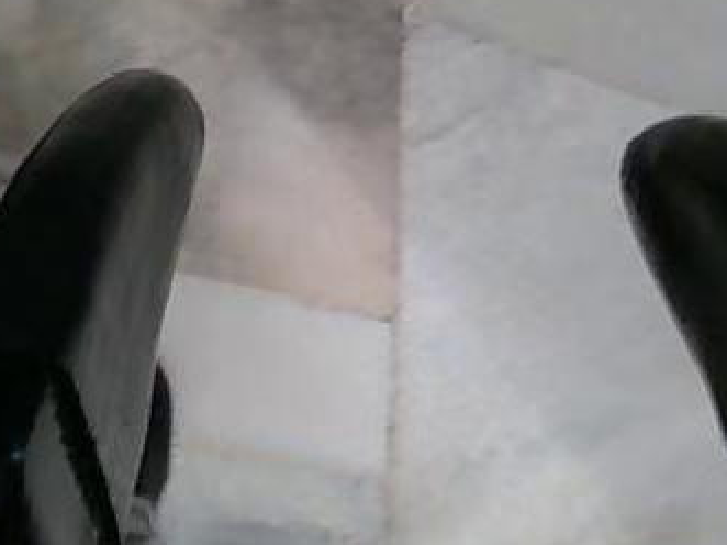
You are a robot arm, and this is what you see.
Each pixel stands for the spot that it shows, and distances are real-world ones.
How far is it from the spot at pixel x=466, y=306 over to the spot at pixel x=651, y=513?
21.1 cm
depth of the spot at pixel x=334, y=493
66.0 cm
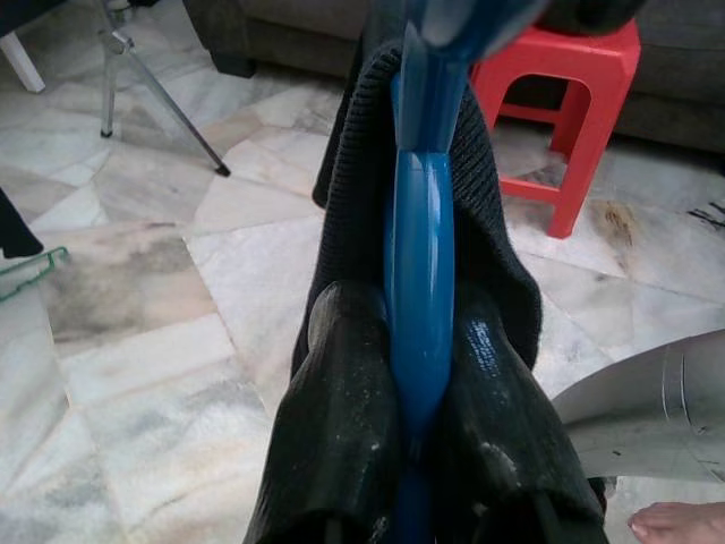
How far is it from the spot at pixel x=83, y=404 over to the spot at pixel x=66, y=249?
39.5 cm
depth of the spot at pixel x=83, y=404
82.8 cm
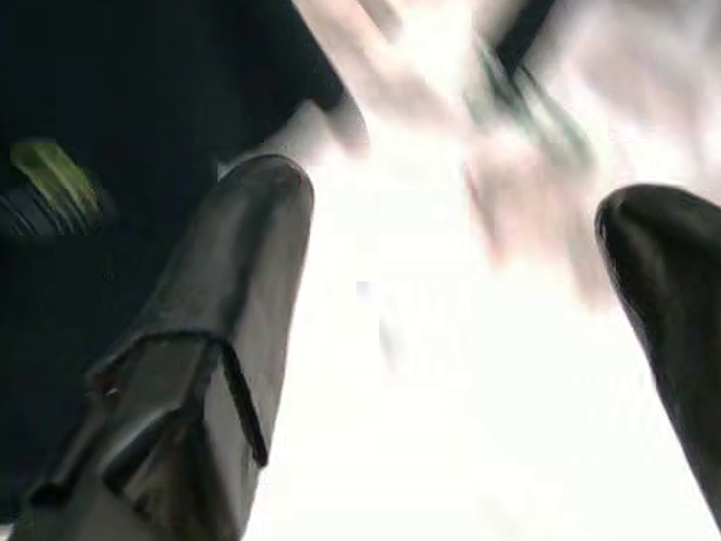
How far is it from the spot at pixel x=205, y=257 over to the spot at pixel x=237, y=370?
1.3 cm
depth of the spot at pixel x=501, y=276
90.4 cm
